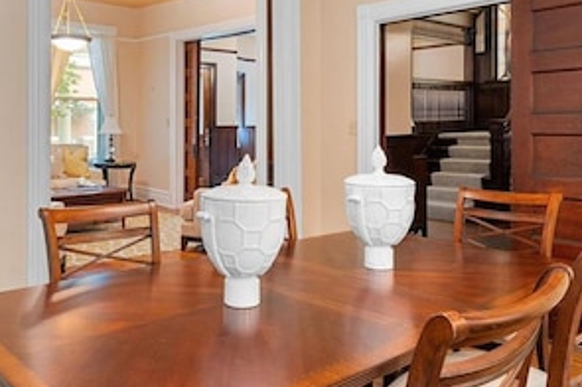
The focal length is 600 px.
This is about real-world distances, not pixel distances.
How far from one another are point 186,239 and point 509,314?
3690 millimetres

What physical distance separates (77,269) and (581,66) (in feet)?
8.45

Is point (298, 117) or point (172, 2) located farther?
point (172, 2)

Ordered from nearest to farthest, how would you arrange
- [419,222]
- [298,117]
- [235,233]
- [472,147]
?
[235,233]
[298,117]
[419,222]
[472,147]

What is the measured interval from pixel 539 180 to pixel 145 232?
2.22 meters

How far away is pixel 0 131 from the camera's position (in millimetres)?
2760

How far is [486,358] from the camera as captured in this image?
93 cm

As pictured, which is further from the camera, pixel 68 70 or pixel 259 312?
pixel 68 70

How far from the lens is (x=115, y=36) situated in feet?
25.8

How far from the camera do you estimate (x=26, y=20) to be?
2.79 metres

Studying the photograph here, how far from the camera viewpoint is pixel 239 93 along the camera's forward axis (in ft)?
31.1

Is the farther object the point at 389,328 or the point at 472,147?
the point at 472,147

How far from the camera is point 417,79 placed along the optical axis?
7.31 meters

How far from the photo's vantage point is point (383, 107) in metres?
4.34

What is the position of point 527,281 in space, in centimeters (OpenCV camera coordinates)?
(64, 24, 174)

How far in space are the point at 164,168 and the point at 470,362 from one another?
737 cm

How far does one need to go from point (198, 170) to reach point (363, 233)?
6488 millimetres

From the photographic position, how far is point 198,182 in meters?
8.12

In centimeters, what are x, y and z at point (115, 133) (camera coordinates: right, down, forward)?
(-244, -84, 801)

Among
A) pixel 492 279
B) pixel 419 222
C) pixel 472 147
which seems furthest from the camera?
pixel 472 147

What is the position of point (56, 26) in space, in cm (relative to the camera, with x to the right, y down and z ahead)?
(-301, -213, 727)

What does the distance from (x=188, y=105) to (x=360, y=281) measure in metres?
6.45

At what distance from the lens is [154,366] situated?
107 cm
